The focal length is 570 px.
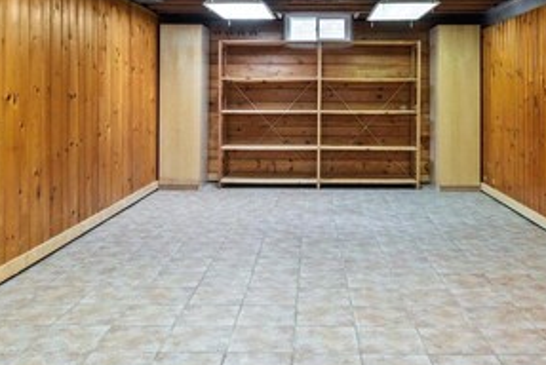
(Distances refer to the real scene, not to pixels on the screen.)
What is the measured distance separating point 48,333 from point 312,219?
3138 mm

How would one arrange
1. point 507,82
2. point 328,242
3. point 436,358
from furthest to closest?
1. point 507,82
2. point 328,242
3. point 436,358

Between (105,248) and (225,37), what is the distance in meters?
4.03

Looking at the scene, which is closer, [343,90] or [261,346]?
[261,346]

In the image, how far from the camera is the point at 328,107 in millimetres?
8114

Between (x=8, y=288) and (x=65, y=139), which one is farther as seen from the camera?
(x=65, y=139)

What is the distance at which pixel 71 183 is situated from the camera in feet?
17.5

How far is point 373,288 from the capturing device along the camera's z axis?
3.87m

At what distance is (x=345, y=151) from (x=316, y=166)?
48 cm

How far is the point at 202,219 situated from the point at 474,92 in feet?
13.0

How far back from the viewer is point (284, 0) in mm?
6466

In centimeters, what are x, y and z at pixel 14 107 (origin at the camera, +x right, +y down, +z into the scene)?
(-179, -56, 429)

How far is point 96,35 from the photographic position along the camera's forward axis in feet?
18.6

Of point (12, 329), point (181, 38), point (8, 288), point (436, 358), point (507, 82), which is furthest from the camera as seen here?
point (181, 38)

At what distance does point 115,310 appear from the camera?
368cm

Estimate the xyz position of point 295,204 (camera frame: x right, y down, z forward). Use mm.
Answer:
(305, 230, 6907)

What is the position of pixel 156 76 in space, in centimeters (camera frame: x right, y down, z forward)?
(-152, -145, 782)

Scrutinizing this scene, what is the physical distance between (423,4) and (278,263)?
10.00ft

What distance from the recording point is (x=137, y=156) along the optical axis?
7.19 metres

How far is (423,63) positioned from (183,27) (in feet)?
11.2

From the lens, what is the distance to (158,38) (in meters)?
7.80

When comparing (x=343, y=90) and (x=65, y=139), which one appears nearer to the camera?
(x=65, y=139)

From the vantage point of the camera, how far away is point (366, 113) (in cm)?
786
